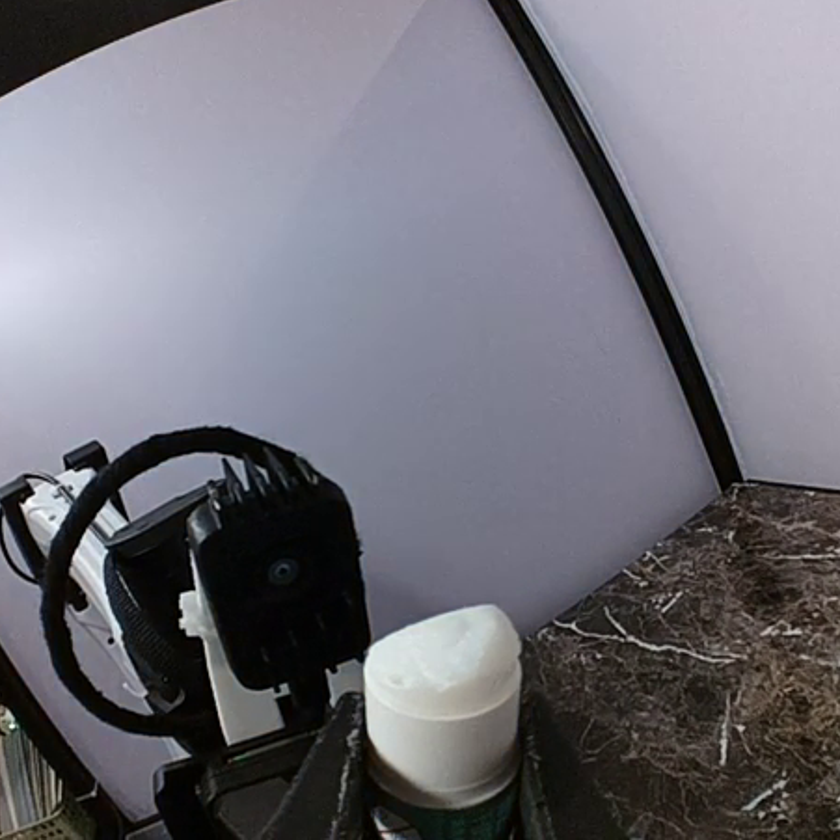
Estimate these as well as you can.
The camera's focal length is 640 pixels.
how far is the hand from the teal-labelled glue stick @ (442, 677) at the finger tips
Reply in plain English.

The Euclidean distance from the gripper fingertips to the teal-labelled glue stick @ (442, 677) is 1.1in.

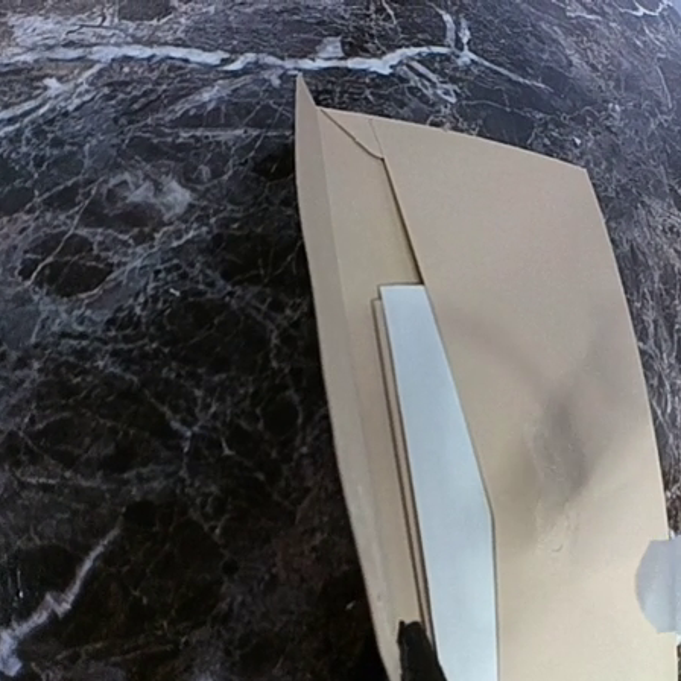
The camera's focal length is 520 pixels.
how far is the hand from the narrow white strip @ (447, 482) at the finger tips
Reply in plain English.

The Euclidean distance from the gripper fingertips to the narrow white strip @ (447, 482) is 1.6in.

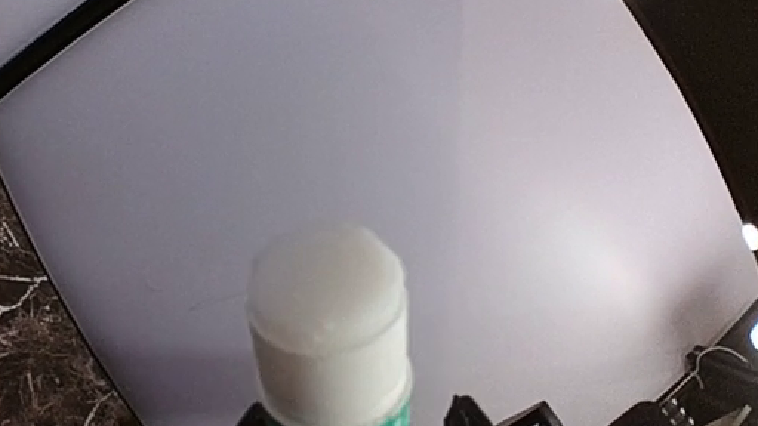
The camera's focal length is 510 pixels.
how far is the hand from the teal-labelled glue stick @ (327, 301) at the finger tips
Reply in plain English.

The Euclidean distance from the gripper fingertips to the teal-labelled glue stick @ (327, 301) is 1.9in.

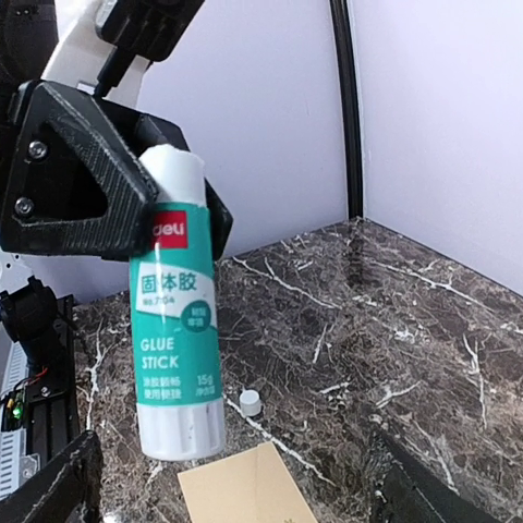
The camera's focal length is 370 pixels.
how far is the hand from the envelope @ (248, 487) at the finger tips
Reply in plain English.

The Euclidean distance from the gripper fingertips to the envelope @ (248, 487) is 11.5in.

